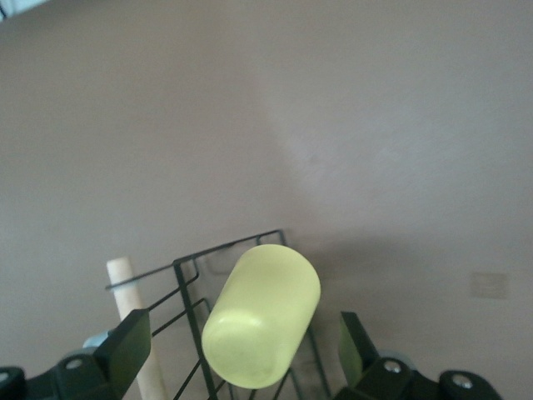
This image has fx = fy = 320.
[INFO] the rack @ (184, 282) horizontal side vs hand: left
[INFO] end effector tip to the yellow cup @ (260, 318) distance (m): 0.008
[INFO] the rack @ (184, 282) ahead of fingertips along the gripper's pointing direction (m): 0.198
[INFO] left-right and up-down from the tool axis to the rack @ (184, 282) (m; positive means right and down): (-0.083, 0.056)
